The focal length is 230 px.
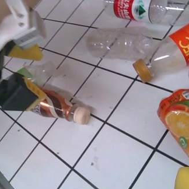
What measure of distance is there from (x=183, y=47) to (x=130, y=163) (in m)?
0.198

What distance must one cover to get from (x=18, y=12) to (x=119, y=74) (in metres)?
0.241

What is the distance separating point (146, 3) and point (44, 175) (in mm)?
378

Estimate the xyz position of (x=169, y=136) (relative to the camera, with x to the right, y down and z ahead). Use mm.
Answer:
(111, 64, 363)

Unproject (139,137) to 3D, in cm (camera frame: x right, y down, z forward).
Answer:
(7.0, 6.9, 38.1)

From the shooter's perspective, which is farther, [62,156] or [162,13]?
[162,13]

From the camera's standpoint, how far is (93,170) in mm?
378

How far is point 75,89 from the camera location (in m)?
0.494

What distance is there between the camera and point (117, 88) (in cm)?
45.1

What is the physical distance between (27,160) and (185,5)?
446 millimetres

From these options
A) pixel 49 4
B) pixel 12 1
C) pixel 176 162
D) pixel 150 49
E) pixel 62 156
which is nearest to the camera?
pixel 12 1

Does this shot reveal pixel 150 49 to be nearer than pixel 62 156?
No

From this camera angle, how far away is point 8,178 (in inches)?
17.12

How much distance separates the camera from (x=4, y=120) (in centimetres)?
53.2

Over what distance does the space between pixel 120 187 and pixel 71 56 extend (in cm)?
32.4

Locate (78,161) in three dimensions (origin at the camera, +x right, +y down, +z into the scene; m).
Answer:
(-0.028, 0.116, 0.397)

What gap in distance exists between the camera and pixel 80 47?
56.3cm

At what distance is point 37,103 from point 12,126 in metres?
0.209

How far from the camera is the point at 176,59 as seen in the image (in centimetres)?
38.7

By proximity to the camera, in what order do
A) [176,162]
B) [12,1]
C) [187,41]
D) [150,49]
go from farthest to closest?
[150,49]
[187,41]
[176,162]
[12,1]

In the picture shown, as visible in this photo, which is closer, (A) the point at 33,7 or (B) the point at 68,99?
(B) the point at 68,99

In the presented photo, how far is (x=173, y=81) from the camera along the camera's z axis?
411 millimetres

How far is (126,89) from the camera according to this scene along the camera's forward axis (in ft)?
1.447
